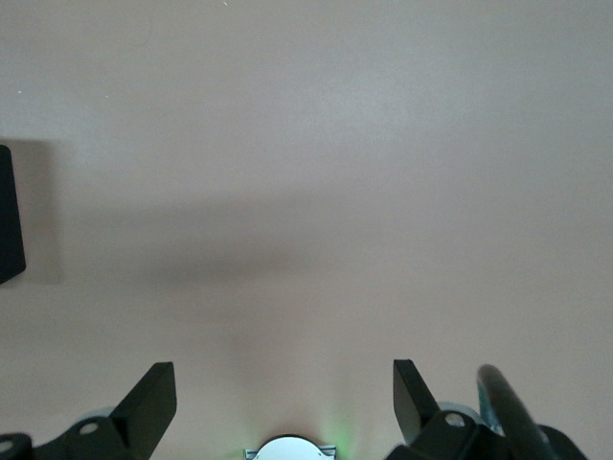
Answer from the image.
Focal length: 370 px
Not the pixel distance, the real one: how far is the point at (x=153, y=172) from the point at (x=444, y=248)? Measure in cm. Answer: Approx. 51.3 cm
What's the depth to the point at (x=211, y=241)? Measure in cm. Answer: Approx. 64.3 cm
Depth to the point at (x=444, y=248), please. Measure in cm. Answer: Approx. 64.4 cm
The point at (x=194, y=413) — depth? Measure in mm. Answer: Approx. 722 mm
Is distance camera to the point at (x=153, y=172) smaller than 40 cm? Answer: No
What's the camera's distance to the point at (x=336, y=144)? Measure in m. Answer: Approx. 0.605 m
